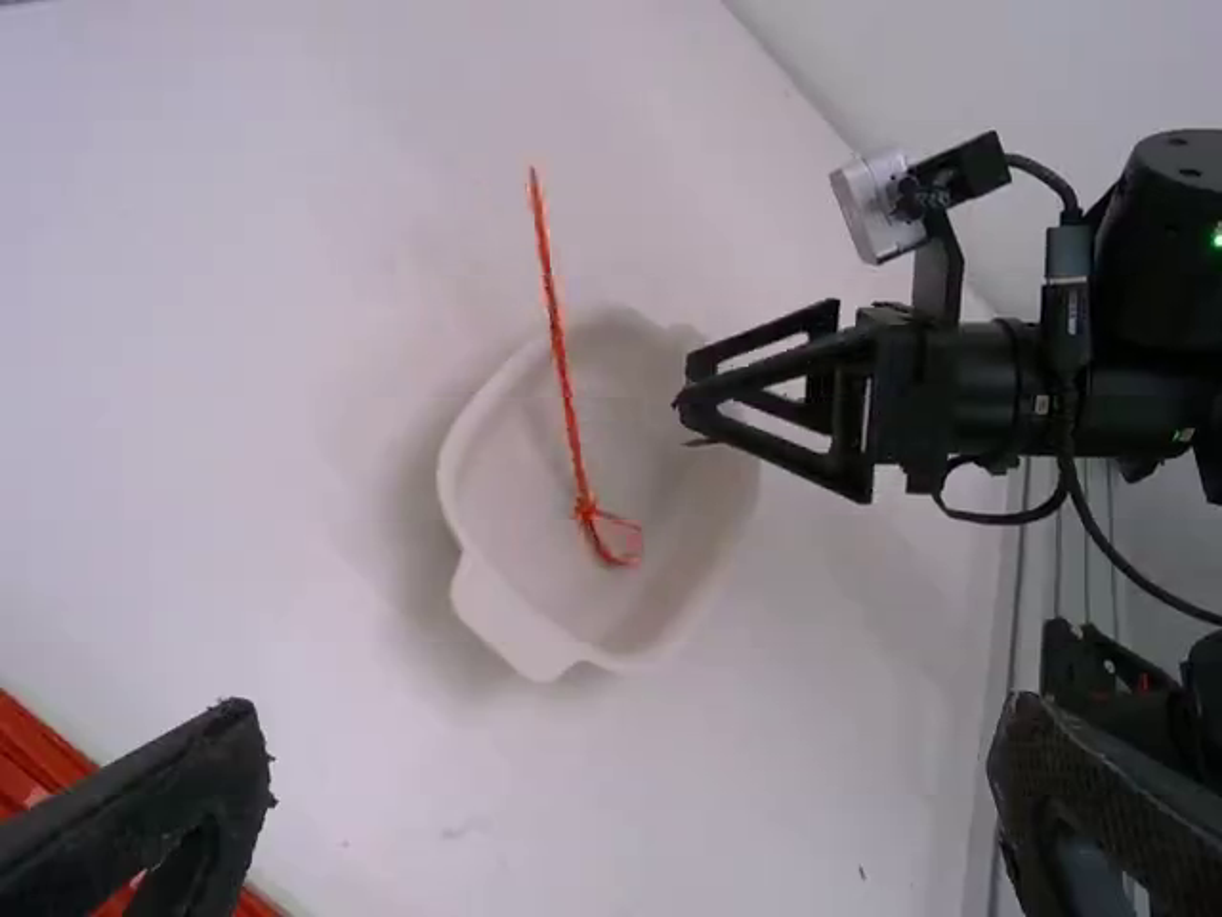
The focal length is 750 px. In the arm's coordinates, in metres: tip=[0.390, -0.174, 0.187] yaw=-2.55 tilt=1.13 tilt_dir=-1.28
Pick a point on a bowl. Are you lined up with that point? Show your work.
Bowl: pixel (506, 631)
Spot straight below the gripper: (290, 872)
Gap right in the image ~ 0.055 m
Gap up in the image ~ 0.084 m
Image right, in the arm's axes = (cos(yaw), sin(yaw)) = (cos(-2.55), sin(-2.55)) = (-0.830, -0.558)
Image up, in the arm's axes = (-sin(yaw), cos(yaw)) = (0.558, -0.830)
Move = gap right * image right + gap up * image up = 0.055 * (-0.830, -0.558) + 0.084 * (0.558, -0.830) = (0.001, -0.100) m
Goal = tip + move = (0.390, -0.174) + (0.001, -0.100) = (0.391, -0.274) m
Length of the move = sqrt(0.001**2 + (-0.100)**2) = 0.100 m
Lined up (within 0.02 m)? 0.100 >= 0.02, so no
